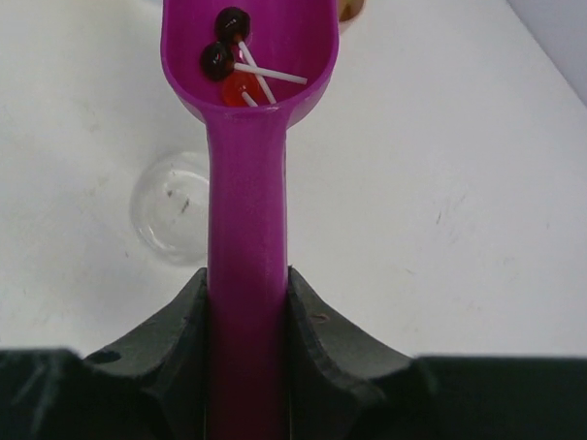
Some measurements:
[INFO] true distance the spot at pixel x=135, y=306 to the spot at pixel x=320, y=327: 26.2 centimeters
[INFO] the spot at pixel x=101, y=267 to the spot at pixel x=338, y=133 straight line: 24.9 centimeters
[INFO] the spot at pixel x=358, y=158 depth (from camera): 42.0 centimeters
[INFO] depth at the spot at pixel x=135, y=306: 31.6 centimeters
[INFO] the spot at pixel x=338, y=133 depth from viewpoint: 41.4 centimeters
[INFO] closer to camera (the spot at pixel x=101, y=267 vs the spot at pixel x=320, y=327): the spot at pixel x=320, y=327
[INFO] the spot at pixel x=287, y=28–the spot at pixel x=358, y=158 distance: 27.8 centimeters
